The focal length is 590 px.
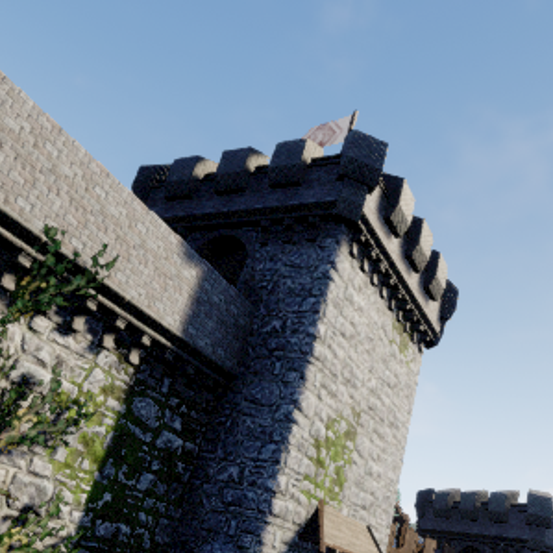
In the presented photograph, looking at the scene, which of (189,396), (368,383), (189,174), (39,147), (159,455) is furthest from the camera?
(189,174)

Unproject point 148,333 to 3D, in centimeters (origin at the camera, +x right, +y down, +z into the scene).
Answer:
(-339, 165, 1615)

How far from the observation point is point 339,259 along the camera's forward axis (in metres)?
20.1

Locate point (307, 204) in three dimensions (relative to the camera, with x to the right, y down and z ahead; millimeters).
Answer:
(1172, -2372, 20980)

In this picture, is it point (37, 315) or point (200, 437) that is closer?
point (37, 315)

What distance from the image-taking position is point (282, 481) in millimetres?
16694

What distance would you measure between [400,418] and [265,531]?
10214 millimetres

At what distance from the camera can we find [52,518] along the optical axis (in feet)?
45.4

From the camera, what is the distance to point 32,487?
1346cm

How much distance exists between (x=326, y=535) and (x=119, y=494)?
6.42m

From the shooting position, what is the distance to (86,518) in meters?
14.6

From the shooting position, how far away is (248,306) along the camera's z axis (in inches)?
783

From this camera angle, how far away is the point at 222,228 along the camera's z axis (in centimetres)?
2323

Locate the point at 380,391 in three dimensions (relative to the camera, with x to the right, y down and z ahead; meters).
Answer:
(4.13, 4.61, 22.70)

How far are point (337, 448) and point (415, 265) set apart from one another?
28.2 ft

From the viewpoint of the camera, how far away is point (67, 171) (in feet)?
46.7

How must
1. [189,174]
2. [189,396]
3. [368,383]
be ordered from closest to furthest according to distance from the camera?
1. [189,396]
2. [368,383]
3. [189,174]

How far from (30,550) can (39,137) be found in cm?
908

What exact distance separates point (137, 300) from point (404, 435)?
14.3 m

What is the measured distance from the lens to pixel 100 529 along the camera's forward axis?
1496 centimetres

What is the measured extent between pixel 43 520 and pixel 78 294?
208 inches

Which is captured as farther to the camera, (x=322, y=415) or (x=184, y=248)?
(x=322, y=415)

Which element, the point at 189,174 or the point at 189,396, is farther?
the point at 189,174
